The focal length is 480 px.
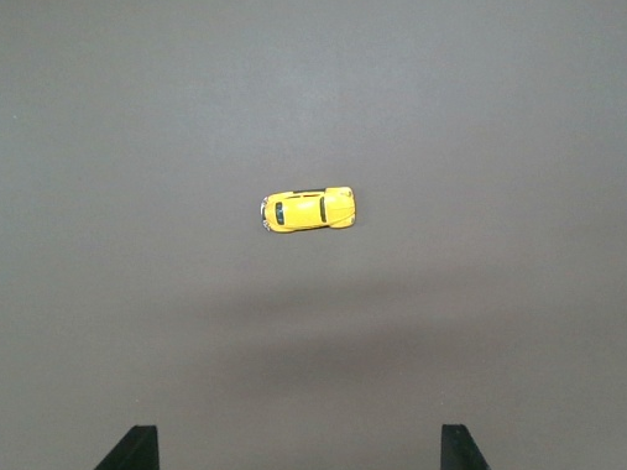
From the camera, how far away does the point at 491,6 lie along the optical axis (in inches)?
21.40

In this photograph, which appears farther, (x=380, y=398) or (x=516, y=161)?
(x=380, y=398)

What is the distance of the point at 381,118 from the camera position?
0.562m

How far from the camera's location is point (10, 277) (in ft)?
1.945

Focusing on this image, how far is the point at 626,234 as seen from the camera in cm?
57.2

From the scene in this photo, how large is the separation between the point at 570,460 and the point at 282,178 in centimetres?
52.5

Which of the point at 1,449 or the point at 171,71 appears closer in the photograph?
the point at 171,71

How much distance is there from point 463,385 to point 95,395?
468mm

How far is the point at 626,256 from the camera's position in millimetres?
575

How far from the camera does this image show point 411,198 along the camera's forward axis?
57.3cm

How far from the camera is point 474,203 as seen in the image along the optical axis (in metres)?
0.571

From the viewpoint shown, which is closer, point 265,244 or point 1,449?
point 265,244

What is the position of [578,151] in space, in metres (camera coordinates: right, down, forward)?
(0.316, -0.100, 0.561)

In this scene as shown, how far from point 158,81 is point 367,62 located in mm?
241

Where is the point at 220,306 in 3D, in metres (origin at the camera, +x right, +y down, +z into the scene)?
(-0.114, 0.088, 0.593)

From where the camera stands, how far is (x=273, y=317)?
0.593m

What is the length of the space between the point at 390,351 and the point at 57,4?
559mm

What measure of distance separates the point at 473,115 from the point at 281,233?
26.5 centimetres

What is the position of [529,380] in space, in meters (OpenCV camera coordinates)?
(0.278, 0.187, 0.596)

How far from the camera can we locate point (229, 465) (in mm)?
618

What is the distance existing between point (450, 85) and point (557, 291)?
0.284 m
